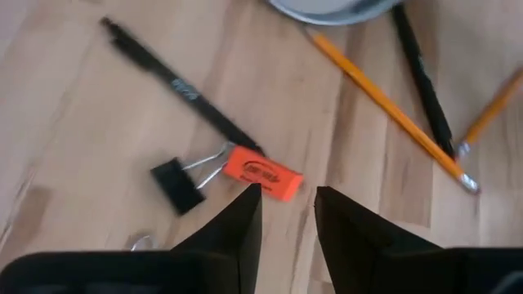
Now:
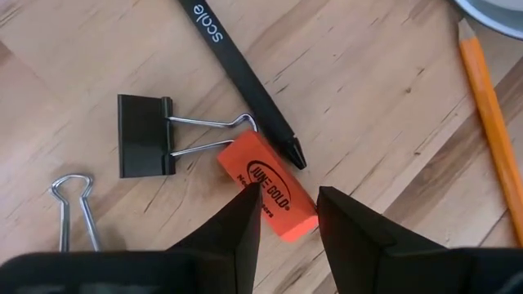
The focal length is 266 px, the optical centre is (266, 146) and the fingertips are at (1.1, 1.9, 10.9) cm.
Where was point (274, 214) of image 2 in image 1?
[272, 188]
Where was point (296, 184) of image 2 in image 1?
[275, 164]
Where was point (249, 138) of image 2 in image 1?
[236, 151]
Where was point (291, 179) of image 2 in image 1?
[271, 162]
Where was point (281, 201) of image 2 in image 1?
[272, 178]
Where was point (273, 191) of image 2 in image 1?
[265, 174]
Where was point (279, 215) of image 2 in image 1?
[275, 187]
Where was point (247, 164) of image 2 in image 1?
[242, 167]
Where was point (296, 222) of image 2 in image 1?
[287, 185]
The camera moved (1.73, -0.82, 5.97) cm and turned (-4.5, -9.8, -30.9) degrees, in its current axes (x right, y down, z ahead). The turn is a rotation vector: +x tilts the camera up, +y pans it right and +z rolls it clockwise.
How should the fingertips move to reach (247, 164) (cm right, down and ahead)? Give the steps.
Same point in image 1: (242, 167)
Lens distortion: small
Without the rotation = (242, 167) rotated by (4.5, 9.8, 30.9) degrees = (284, 144)
Parallax in x = 284 − 247 = 37 px
Pixels from centre = 284 − 266 = 18 px
Depth = (focal length × move right − pixels from centre × move ahead) ÷ parallax = (266 × 1.73 − 18 × 5.97) ÷ 37 = (460.18 − 107.46) ÷ 37 = 352.72 ÷ 37 = 9.5 cm
Right of the camera = (x − centre x) × depth ÷ focal length = (247 − 266) × 9.5 ÷ 266 = -0.7 cm
Down from the camera = (y − centre y) × depth ÷ focal length = (164 − 146) × 9.5 ÷ 266 = 0.6 cm
From the fingertips = (right, down, depth) − fingertips = (-0.7, 0.6, 9.5) − (1.1, 1.9, 10.9) = (-1.8, -1.3, -1.4) cm
Would the fingertips close on that exact spot? maybe
